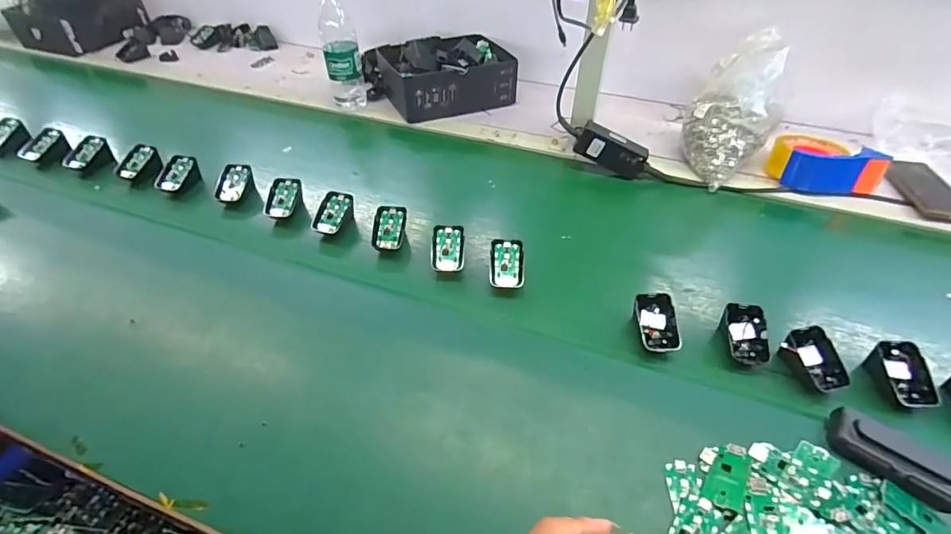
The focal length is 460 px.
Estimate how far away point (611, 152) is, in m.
0.746
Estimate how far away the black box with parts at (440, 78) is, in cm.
94.9
